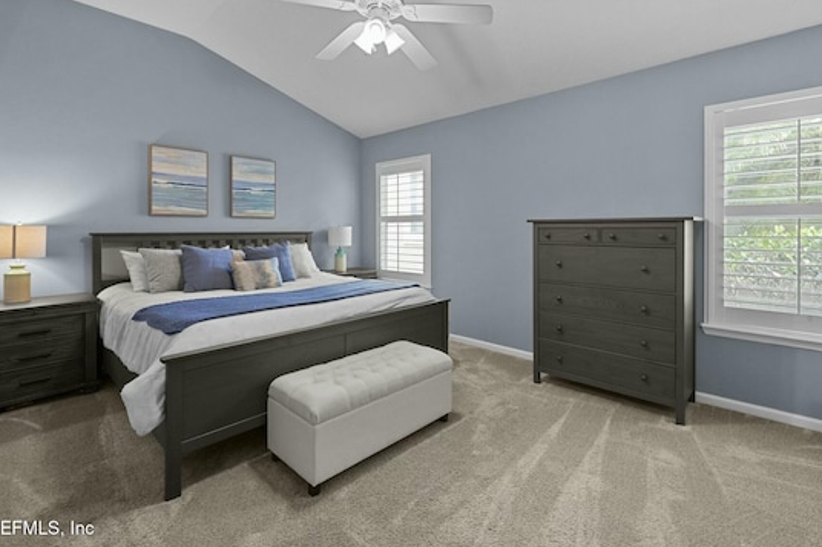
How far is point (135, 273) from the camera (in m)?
3.557
